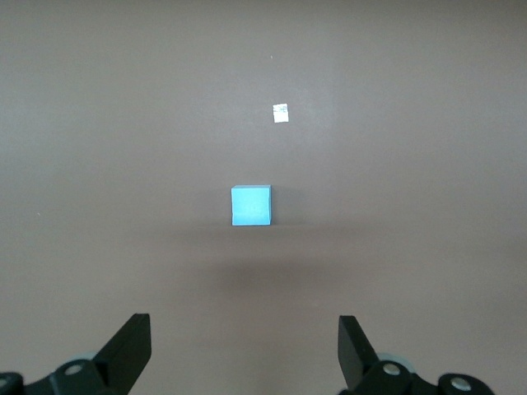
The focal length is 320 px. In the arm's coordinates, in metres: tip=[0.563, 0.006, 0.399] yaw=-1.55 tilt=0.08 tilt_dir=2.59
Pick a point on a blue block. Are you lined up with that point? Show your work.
Blue block: at (251, 199)
Spot straight below the gripper: (268, 207)
Error right in the picture ~ -0.027 m
Error up in the picture ~ 0.012 m
Picture right, in the arm's axes = (cos(yaw), sin(yaw)) = (cos(-1.55), sin(-1.55)) = (0.021, -1.000)
Picture up, in the arm's axes = (-sin(yaw), cos(yaw)) = (1.000, 0.021)
Move = error right * picture right + error up * picture up = -0.027 * (0.021, -1.000) + 0.012 * (1.000, 0.021) = (0.011, 0.027) m
Goal = tip + move = (0.563, 0.006) + (0.011, 0.027) = (0.574, 0.033) m
Distance to move = sqrt(0.011**2 + 0.027**2) = 0.029 m
Lined up (within 0.02 m)? 0.029 >= 0.02, so no
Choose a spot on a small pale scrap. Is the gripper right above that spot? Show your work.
Small pale scrap: at (281, 113)
Spot straight below the gripper: (268, 207)
Error right in the picture ~ 0.022 m
Error up in the picture ~ 0.151 m
Picture right, in the arm's axes = (cos(yaw), sin(yaw)) = (cos(-1.55), sin(-1.55)) = (0.021, -1.000)
Picture up, in the arm's axes = (-sin(yaw), cos(yaw)) = (1.000, 0.021)
Move = error right * picture right + error up * picture up = 0.022 * (0.021, -1.000) + 0.151 * (1.000, 0.021) = (0.151, -0.019) m
Goal = tip + move = (0.563, 0.006) + (0.151, -0.019) = (0.714, -0.013) m
Distance to move = sqrt(0.151**2 + (-0.019)**2) = 0.152 m
Lined up (within 0.02 m)? 0.152 >= 0.02, so no
